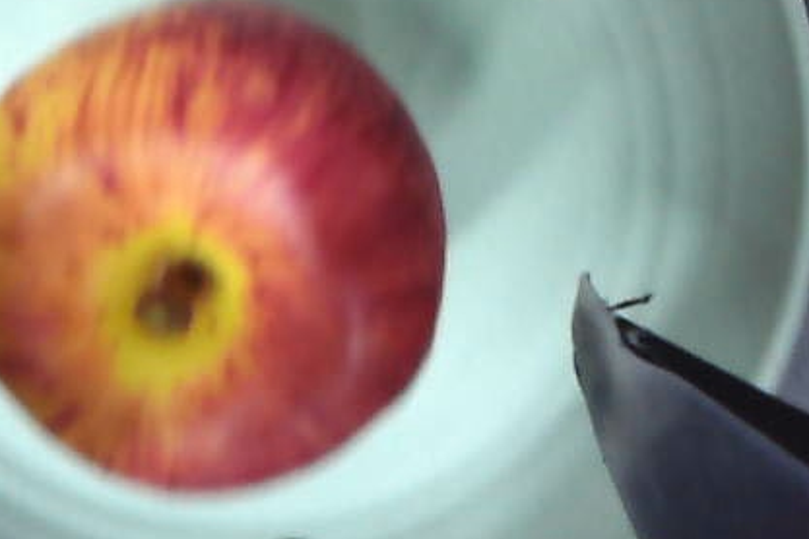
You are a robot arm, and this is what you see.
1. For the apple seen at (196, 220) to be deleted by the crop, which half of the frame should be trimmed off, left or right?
left
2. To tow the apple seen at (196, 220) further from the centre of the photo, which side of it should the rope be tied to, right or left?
left
